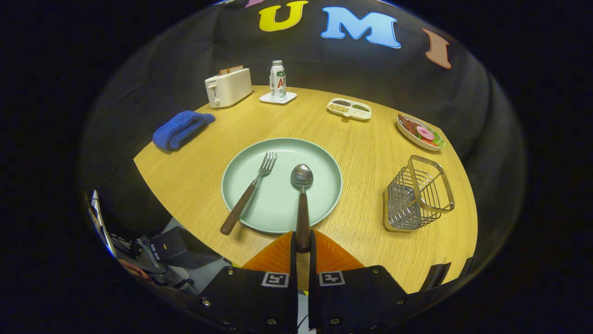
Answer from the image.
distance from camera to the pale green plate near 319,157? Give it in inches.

11.4 inches

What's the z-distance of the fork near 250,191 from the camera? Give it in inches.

8.6 inches

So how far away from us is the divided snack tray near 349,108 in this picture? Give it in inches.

17.9 inches

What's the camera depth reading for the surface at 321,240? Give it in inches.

4.7 inches

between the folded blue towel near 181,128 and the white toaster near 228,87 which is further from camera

the white toaster

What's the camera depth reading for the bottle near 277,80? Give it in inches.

18.1 inches

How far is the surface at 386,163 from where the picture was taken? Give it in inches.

11.9 inches

